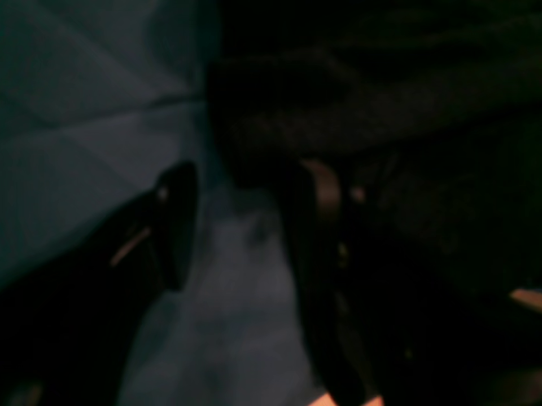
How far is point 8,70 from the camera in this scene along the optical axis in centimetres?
9.8

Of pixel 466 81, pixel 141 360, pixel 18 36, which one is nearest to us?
pixel 18 36

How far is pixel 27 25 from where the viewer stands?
0.323ft

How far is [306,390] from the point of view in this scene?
0.606 feet

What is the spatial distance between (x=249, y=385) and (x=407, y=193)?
14.7cm

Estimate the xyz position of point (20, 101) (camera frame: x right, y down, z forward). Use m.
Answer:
(-0.086, -0.035, 0.101)

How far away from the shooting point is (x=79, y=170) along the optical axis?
4.43 inches

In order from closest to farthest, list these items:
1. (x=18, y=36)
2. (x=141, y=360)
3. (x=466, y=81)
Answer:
1. (x=18, y=36)
2. (x=141, y=360)
3. (x=466, y=81)

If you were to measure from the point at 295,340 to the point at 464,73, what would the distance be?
0.591ft

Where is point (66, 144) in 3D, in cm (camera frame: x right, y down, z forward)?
(-7.6, -2.2, 10.9)

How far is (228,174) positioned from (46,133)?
70 millimetres

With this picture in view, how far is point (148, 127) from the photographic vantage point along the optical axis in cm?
12.1

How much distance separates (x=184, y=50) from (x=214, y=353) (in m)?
0.141

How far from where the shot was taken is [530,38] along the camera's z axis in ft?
0.667

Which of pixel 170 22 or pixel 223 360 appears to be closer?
pixel 170 22

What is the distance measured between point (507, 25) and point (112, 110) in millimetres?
229

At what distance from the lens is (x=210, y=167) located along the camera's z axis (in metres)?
0.134

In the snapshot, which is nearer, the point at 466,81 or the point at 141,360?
the point at 141,360

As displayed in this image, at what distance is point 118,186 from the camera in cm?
12.0

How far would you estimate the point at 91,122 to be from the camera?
112mm

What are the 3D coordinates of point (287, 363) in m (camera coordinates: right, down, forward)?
(0.009, 0.092, 0.175)

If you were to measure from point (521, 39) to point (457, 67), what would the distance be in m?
0.064

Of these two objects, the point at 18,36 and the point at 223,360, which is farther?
the point at 223,360
